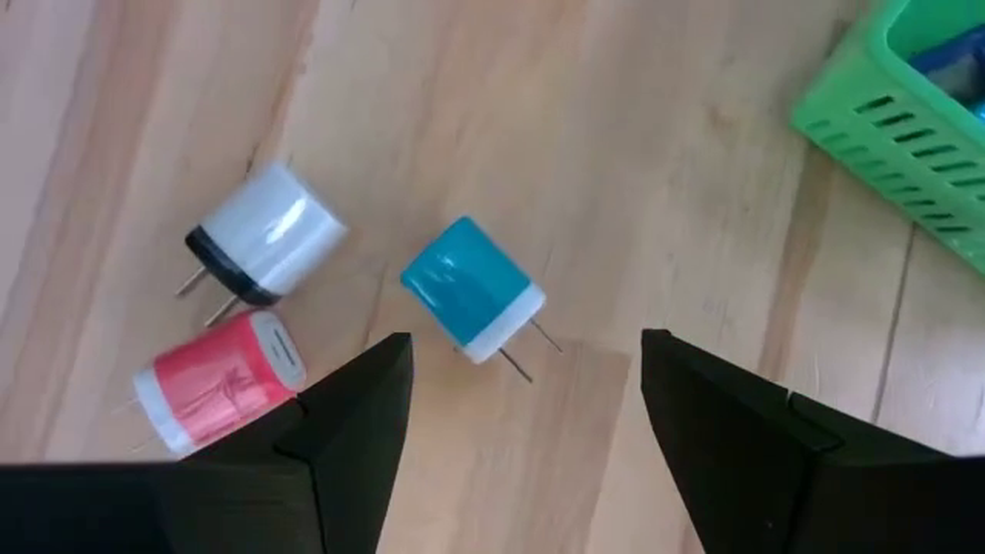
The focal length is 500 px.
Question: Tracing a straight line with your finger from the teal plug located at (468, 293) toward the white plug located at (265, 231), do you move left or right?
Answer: left

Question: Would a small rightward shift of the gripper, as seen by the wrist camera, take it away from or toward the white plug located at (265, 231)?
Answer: away from

